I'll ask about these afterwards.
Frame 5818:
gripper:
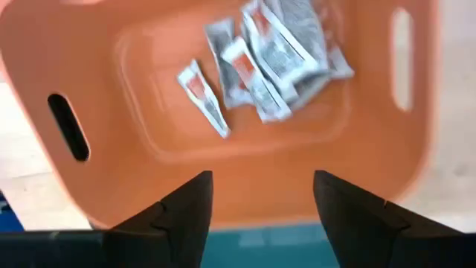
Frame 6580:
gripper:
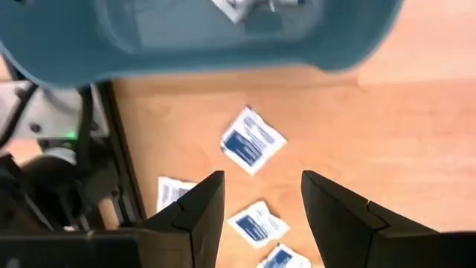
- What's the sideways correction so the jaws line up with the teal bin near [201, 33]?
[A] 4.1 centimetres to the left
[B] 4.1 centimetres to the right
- A
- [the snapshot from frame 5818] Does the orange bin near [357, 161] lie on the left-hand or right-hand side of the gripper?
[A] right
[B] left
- A
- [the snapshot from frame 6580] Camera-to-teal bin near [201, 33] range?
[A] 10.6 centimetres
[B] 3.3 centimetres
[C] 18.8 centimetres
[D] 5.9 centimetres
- C
